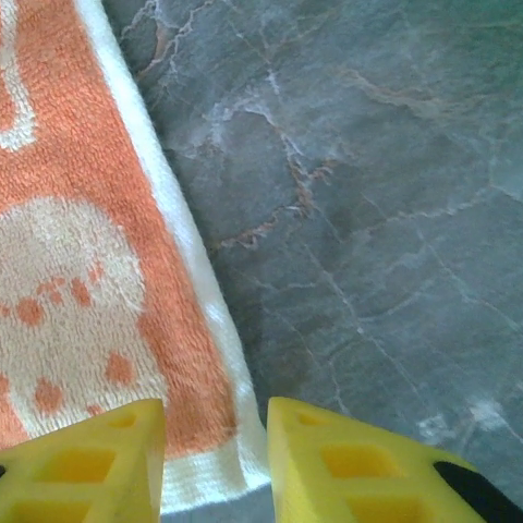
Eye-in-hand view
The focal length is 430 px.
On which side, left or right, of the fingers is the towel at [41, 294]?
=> left
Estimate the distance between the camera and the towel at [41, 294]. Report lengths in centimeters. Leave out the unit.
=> 10.6
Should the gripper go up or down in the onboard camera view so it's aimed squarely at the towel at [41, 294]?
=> up
